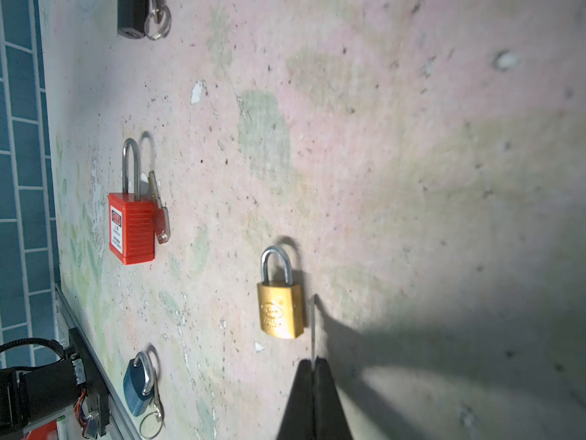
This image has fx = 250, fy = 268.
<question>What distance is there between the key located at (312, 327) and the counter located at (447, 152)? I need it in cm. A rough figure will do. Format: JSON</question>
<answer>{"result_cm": 8}</answer>
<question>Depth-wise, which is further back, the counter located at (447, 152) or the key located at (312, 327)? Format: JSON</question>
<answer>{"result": "key"}</answer>
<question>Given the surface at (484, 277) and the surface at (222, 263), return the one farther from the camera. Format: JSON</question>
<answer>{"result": "surface at (222, 263)"}</answer>
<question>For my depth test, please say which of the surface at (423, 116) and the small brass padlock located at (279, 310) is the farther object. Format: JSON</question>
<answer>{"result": "small brass padlock located at (279, 310)"}</answer>
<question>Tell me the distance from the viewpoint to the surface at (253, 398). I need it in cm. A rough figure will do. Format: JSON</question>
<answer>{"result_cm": 13}</answer>
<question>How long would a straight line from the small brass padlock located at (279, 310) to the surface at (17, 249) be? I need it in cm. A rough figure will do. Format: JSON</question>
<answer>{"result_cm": 73}</answer>
